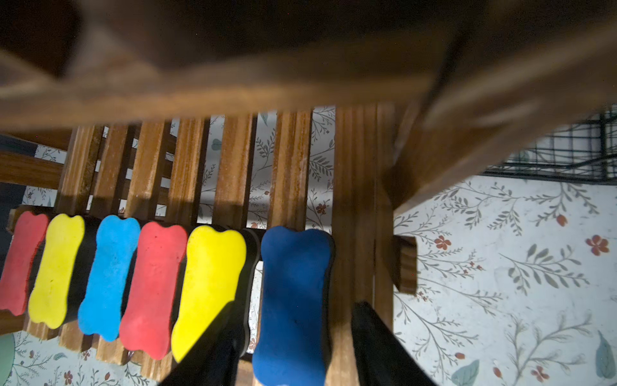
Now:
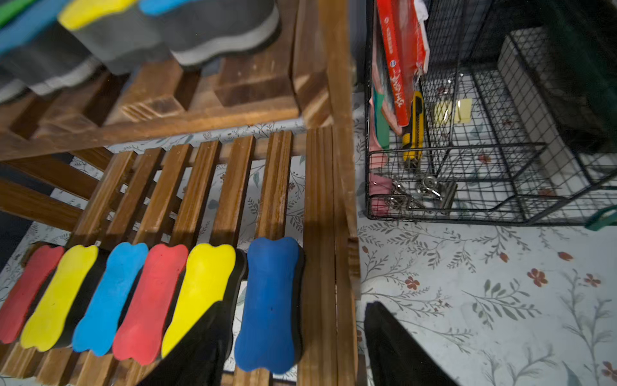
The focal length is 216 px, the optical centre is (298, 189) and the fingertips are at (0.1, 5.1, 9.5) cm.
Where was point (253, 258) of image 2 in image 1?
[268, 252]
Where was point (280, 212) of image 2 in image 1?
[301, 183]
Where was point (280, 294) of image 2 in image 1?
[306, 304]
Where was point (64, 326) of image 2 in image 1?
[67, 306]
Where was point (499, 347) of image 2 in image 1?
[530, 312]
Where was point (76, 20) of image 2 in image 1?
out of view
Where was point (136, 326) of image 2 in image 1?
[140, 318]
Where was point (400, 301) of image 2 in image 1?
[426, 260]
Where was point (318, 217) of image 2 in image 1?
[353, 192]
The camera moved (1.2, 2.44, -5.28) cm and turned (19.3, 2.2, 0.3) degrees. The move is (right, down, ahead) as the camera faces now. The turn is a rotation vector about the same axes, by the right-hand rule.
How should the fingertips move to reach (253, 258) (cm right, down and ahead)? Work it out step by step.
In image 1: (268, 252)
Lens distortion: small
Corrected for the turn = (268, 252) rotated by (-19.3, -2.2, -0.3) degrees = (254, 344)
Shift in y = 344 - 258 = 86 px
Pixels from centre = 344 - 189 = 155 px
Depth = (focal length * move down - pixels from centre * move ahead) / shift = (216 * 2.44 - 155 * (-5.28)) / 86 = (527.04 - (-818.4)) / 86 = 1345.44 / 86 = 15.6 cm
Right of the camera ≈ -3.3 cm
Down from the camera ≈ 4.6 cm
From the fingertips = (right, down, depth) - fingertips = (-3.3, 4.6, 15.6) - (0.1, 5.1, 9.5) = (-3.4, -0.5, 6.1) cm
Between the fingers? no
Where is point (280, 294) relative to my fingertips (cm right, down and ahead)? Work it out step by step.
In image 1: (306, 304)
Lens distortion: small
Corrected for the turn = (306, 304) rotated by (-19.3, -2.2, -0.3) degrees = (300, 423)
Shift in y = 423 - 294 = 129 px
Pixels from centre = 423 - 189 = 234 px
Depth = (focal length * move down - pixels from centre * move ahead) / shift = (216 * 2.44 - 234 * (-5.28)) / 129 = (527.04 - (-1235.52)) / 129 = 1762.56 / 129 = 13.7 cm
Right of the camera ≈ -1.1 cm
Down from the camera ≈ 6.2 cm
From the fingertips = (right, down, depth) - fingertips = (-1.1, 6.2, 13.7) - (0.1, 5.1, 9.5) = (-1.2, 1.1, 4.2) cm
Between the fingers? no
